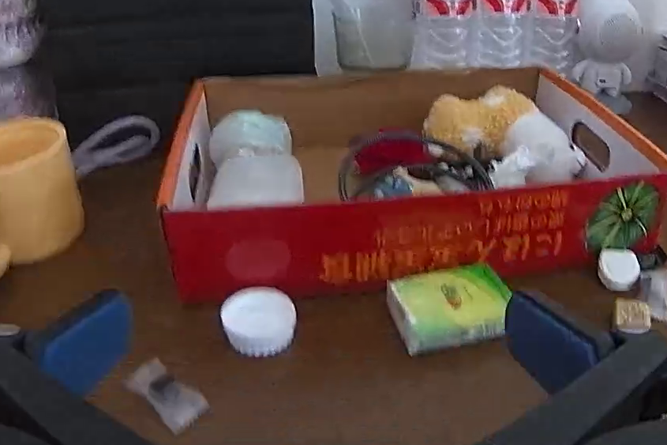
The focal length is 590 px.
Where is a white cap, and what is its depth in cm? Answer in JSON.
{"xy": [260, 318], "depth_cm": 31.7}
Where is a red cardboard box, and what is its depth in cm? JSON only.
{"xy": [321, 247], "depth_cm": 33.5}
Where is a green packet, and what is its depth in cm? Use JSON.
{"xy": [444, 307], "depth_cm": 31.4}
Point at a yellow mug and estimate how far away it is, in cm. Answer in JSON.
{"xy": [18, 211], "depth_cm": 37.3}
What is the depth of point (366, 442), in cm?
25.6
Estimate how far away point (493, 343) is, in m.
0.311
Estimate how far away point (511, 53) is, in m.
0.614
